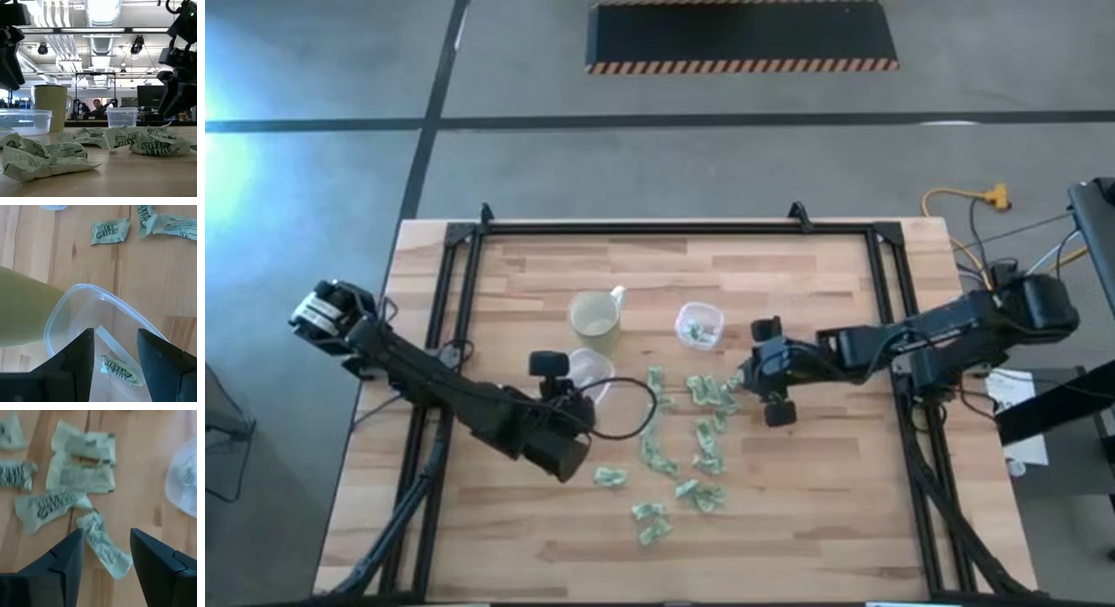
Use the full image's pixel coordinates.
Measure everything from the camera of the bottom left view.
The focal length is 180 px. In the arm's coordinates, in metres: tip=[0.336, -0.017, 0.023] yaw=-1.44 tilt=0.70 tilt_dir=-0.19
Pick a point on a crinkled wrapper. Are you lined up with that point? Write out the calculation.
Crinkled wrapper: at (102, 541)
Spot straight below the gripper: (99, 542)
Offset right in the image ≈ 0.003 m
Offset up in the image ≈ 0.001 m
Image right, in the arm's axes = (cos(yaw), sin(yaw)) = (cos(-1.44), sin(-1.44)) = (0.130, -0.991)
Image up, in the arm's axes = (-sin(yaw), cos(yaw)) = (0.991, 0.130)
Move = offset right × image right + offset up × image up = 0.003 × (0.130, -0.991) + 0.001 × (0.991, 0.130) = (0.001, -0.003) m
New position = tip + move = (0.336, -0.017) + (0.001, -0.003) = (0.337, -0.020) m
Length of the move = √(0.001² + (-0.003)²) = 0.003 m
Lined up (within 0.02 m)? 0.003 < 0.02, so yes
